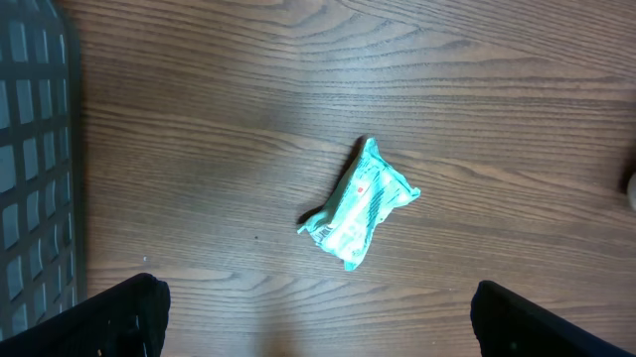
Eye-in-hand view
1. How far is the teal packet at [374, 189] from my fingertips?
22.5 centimetres
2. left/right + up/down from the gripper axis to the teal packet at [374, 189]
right by 5.4 centimetres, down by 7.4 centimetres
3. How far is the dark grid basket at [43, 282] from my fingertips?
25.0 centimetres
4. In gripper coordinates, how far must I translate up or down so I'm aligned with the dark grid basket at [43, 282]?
down by 10.0 centimetres
